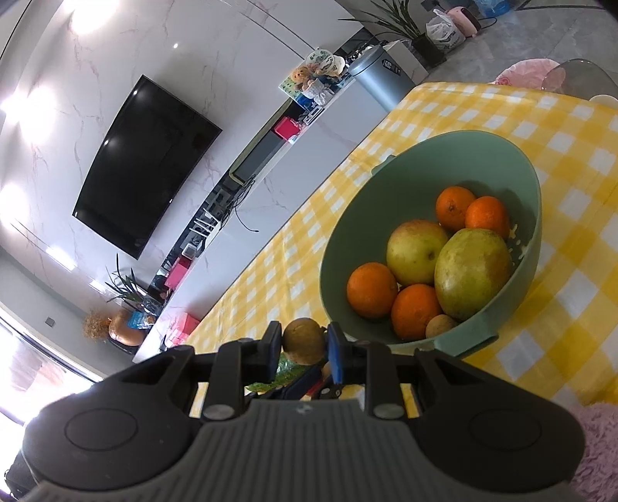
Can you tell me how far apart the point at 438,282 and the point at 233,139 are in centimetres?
185.9

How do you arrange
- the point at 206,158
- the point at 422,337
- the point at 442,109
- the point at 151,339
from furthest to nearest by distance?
the point at 151,339
the point at 206,158
the point at 442,109
the point at 422,337

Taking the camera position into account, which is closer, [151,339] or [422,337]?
[422,337]

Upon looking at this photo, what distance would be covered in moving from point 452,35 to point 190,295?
2641mm

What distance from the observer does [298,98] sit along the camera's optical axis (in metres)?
1.648

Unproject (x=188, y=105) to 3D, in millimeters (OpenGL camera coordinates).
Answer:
(-726, 967, -1522)

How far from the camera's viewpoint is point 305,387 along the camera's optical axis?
0.258 m

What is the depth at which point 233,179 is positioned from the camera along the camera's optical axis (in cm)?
192.4

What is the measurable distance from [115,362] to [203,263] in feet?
5.502

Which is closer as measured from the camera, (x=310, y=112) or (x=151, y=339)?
(x=310, y=112)

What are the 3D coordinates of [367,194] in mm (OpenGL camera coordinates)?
(63, 66, -282)

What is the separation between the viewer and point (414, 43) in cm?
136.1

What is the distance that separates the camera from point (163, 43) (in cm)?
131.7

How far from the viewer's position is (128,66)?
1339mm

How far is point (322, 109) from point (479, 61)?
3.232 ft

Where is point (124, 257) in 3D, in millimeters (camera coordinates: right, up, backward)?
(-1498, 21, -2090)

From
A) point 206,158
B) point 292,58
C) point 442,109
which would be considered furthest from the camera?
point 206,158

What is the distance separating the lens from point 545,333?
0.466 ft

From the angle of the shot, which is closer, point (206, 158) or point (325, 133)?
point (325, 133)

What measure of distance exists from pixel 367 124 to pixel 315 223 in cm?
133.4

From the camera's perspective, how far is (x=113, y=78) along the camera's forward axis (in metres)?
1.359

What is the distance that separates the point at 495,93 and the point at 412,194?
9.50 inches

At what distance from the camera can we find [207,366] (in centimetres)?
8.7
